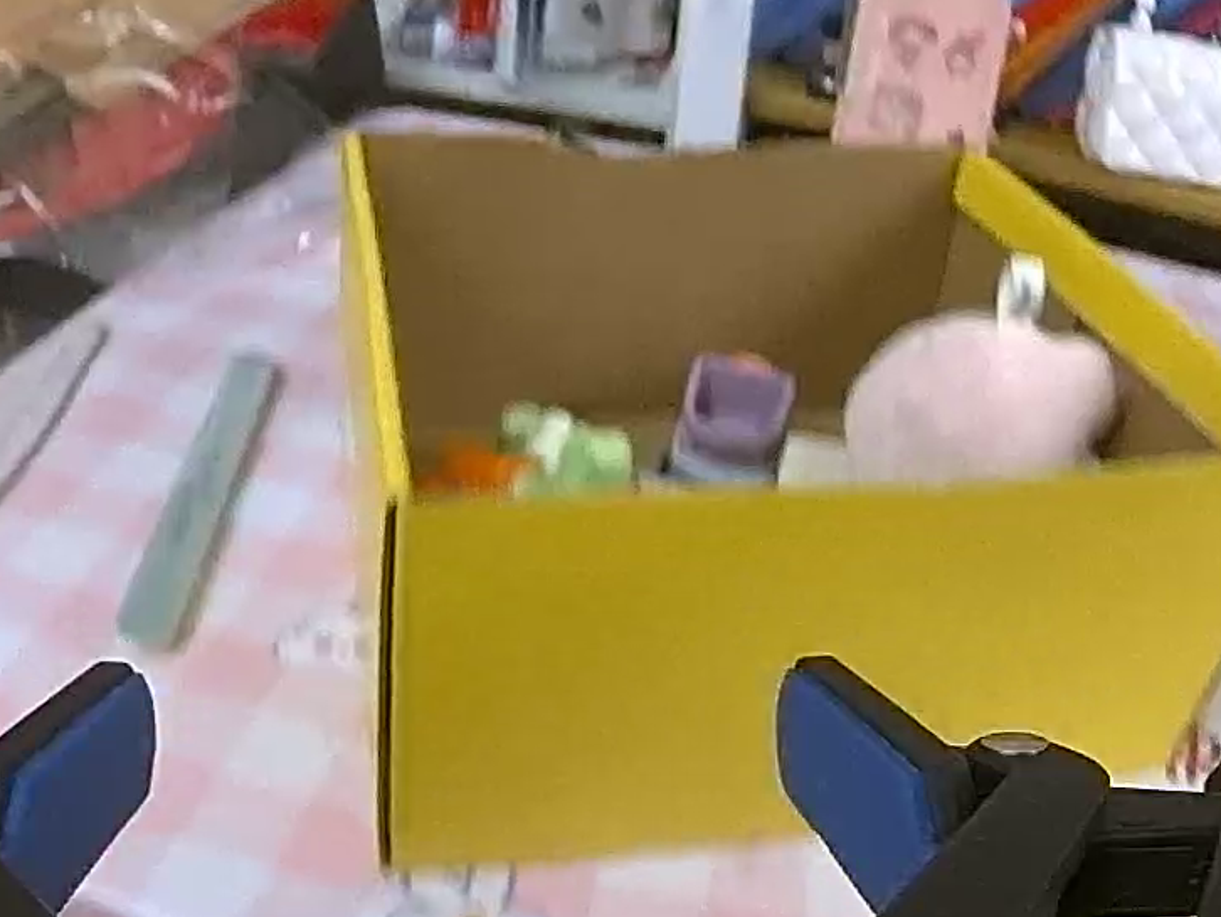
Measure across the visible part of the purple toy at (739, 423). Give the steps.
True span ≈ 3.8 cm
Endpoints: (679, 413), (788, 432)
Span in pixels = √((788 - 679)² + (432 - 413)²) = 111 px
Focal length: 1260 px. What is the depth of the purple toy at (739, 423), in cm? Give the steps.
Depth = focal length × true span / span in pixels = 1260 × 3.8 / 111 = 43.1 cm
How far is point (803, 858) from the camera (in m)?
0.30
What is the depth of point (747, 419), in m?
0.42
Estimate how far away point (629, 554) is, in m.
0.25
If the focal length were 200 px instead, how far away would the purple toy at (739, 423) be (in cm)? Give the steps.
Depth = focal length × true span / span in pixels = 200 × 3.8 / 111 = 6.8 cm
